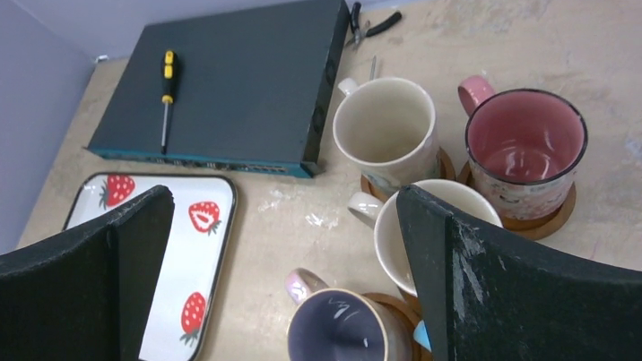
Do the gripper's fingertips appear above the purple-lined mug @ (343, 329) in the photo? yes
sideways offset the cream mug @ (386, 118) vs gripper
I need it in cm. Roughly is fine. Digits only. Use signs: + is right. 10
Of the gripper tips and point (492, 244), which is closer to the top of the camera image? the gripper tips
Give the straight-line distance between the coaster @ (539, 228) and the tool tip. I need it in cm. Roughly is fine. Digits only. 35
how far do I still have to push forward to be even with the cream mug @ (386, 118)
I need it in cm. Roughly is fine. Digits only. 20
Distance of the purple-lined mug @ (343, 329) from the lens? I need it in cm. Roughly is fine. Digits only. 41
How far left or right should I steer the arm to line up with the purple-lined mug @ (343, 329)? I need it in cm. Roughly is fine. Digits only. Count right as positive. 6
